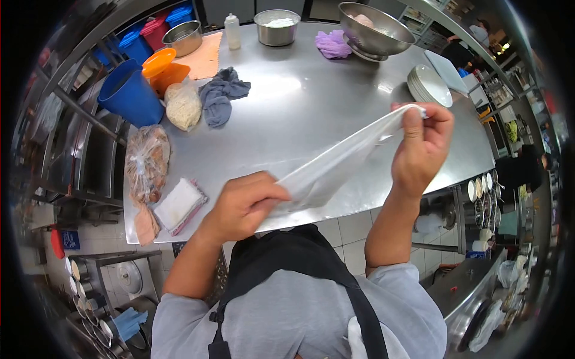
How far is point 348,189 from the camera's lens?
1.875 feet

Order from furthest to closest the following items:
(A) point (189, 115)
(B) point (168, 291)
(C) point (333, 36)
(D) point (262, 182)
(C) point (333, 36), (A) point (189, 115), (B) point (168, 291), (D) point (262, 182)

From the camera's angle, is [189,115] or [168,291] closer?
[168,291]

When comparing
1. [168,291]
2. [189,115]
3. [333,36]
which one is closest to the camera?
[168,291]

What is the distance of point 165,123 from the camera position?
1.813 ft

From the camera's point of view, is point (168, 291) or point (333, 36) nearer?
point (168, 291)

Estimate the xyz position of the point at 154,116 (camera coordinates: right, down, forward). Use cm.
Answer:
(-49.0, -24.0, 48.8)

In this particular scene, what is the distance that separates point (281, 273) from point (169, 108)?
60.4 cm

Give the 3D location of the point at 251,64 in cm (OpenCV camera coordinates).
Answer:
(-16.7, -49.4, 63.7)

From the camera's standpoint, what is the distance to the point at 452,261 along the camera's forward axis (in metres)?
1.501

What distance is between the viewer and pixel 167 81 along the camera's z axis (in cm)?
49.3

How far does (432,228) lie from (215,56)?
5.469ft

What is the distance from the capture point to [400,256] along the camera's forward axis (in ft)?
0.917

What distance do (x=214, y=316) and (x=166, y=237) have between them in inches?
15.26

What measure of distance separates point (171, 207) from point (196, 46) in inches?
29.12

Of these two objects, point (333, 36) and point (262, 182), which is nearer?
point (262, 182)

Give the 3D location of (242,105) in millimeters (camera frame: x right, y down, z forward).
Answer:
(-174, -273, 586)

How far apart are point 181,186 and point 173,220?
10.1cm

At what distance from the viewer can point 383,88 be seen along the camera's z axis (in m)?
0.673

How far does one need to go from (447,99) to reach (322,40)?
654 millimetres

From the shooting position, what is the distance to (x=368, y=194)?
0.562m

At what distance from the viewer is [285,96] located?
2.003 ft

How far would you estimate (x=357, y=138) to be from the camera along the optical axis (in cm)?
18.7
